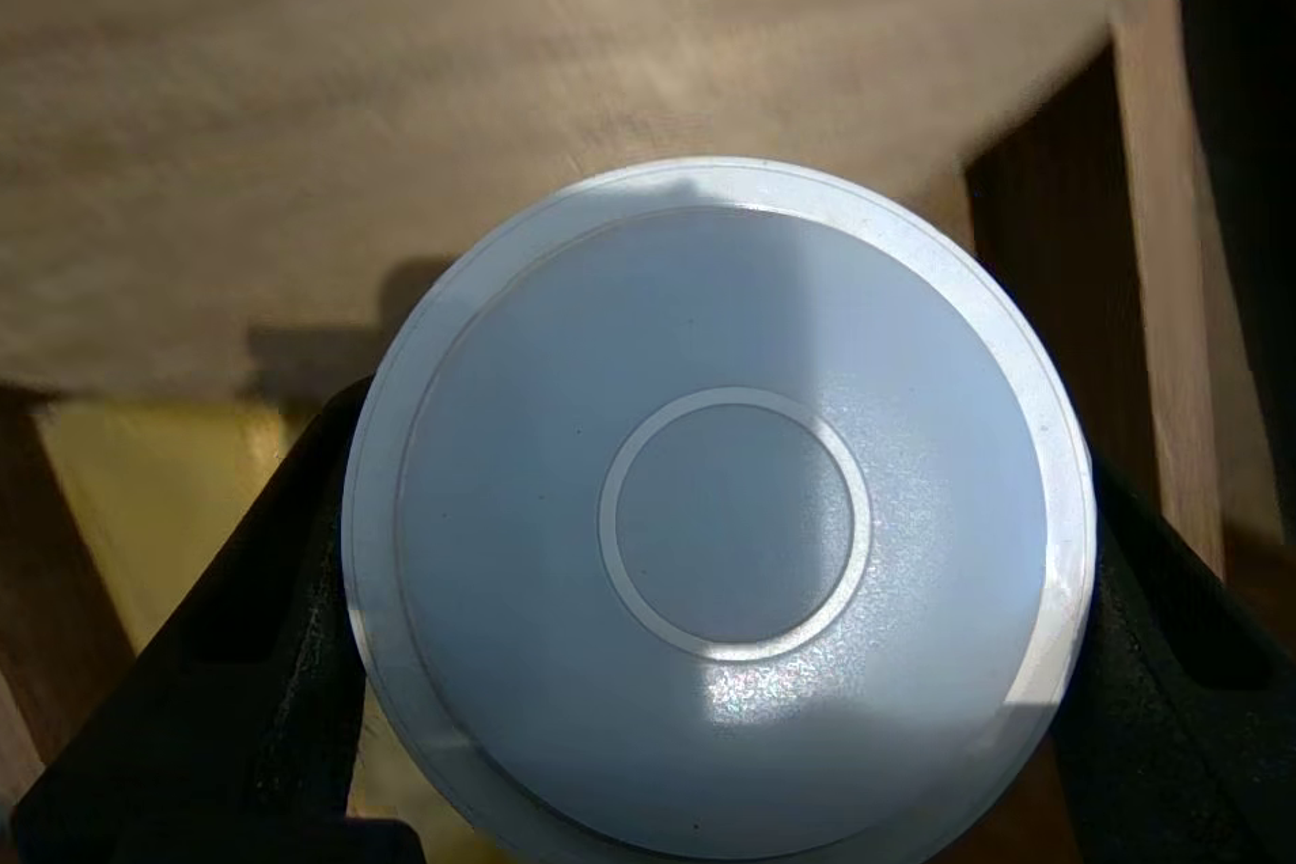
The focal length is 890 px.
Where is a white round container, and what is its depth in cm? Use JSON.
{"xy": [719, 511], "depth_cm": 7.4}
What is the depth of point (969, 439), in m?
0.076
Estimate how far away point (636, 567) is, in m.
0.074
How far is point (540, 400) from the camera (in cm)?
7.5
